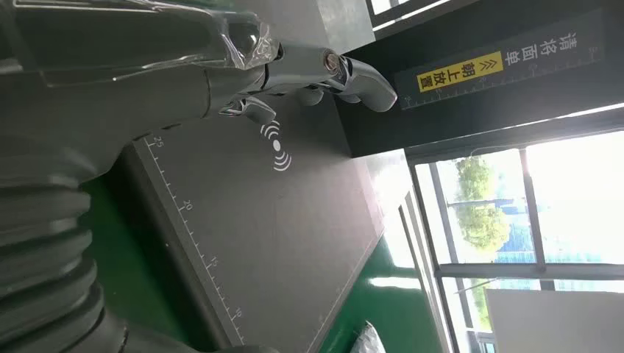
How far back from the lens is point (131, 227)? Roughly 210 mm.
